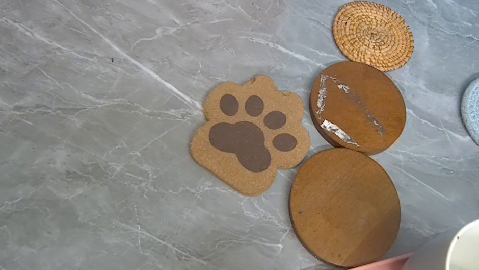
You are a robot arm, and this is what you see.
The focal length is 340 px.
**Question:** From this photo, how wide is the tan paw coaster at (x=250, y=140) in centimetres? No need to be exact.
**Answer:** 11 cm

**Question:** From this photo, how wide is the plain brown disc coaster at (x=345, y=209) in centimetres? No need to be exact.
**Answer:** 11 cm

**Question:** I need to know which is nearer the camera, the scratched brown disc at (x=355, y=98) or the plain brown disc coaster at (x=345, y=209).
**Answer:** the plain brown disc coaster

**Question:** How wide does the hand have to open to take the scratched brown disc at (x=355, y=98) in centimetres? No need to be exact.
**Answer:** 11 cm

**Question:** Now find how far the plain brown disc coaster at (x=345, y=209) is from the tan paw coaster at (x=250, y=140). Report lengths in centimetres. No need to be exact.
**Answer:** 11 cm

